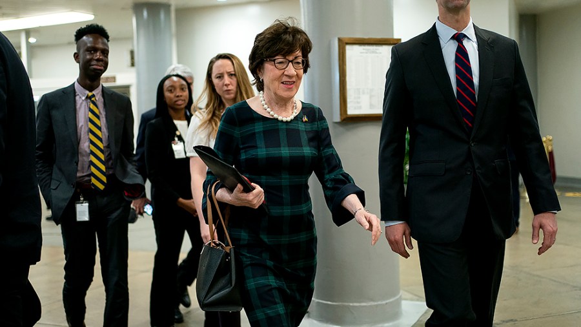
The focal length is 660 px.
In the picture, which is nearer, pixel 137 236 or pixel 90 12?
pixel 137 236

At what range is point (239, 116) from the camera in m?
2.76

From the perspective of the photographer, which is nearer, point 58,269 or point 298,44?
point 298,44

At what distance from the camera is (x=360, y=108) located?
14.6 feet

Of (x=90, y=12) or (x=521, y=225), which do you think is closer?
(x=521, y=225)

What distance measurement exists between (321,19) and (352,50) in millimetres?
304

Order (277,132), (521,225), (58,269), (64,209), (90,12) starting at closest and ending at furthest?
(277,132)
(64,209)
(58,269)
(521,225)
(90,12)

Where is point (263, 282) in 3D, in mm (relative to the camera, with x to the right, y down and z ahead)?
(-110, 473, 2617)

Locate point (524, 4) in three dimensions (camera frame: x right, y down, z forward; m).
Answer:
(5.11, -3.48, 14.32)

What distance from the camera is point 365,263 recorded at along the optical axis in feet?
14.7

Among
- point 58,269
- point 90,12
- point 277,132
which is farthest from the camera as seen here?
point 90,12

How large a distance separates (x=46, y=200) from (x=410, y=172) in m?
2.33

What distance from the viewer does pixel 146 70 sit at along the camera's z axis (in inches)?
484

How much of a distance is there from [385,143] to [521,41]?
559 inches

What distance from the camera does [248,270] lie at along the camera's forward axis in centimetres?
265

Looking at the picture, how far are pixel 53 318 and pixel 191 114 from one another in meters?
2.03

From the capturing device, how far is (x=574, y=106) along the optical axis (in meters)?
14.9

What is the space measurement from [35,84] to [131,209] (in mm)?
13476

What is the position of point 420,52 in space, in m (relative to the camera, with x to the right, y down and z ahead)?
(0.55, -0.47, 2.79)

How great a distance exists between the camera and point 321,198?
4.54m

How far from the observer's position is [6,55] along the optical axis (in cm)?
192

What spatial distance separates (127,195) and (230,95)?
936 mm

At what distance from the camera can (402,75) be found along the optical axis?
280cm
